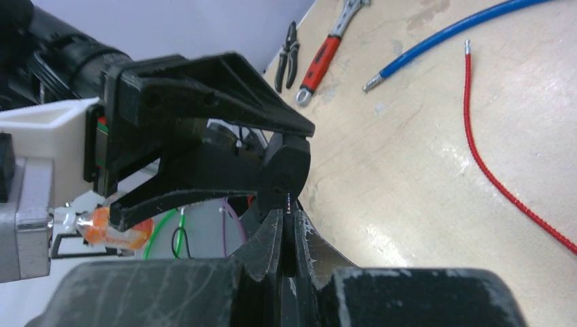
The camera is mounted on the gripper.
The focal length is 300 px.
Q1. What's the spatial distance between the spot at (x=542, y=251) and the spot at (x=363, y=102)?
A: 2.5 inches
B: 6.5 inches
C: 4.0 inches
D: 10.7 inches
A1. D

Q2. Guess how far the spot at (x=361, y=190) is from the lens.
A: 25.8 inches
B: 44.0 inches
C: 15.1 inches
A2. C

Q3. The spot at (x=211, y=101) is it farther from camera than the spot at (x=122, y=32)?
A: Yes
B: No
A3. B

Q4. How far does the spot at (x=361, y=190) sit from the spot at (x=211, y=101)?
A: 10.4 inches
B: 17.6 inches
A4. A

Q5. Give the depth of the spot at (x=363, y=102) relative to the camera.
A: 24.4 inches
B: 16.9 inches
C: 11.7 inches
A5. B

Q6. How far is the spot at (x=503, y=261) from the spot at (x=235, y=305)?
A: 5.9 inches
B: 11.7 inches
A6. B

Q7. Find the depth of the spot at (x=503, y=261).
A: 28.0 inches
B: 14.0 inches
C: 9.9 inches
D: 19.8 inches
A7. C

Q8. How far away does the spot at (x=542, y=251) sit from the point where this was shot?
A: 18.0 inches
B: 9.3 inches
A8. B

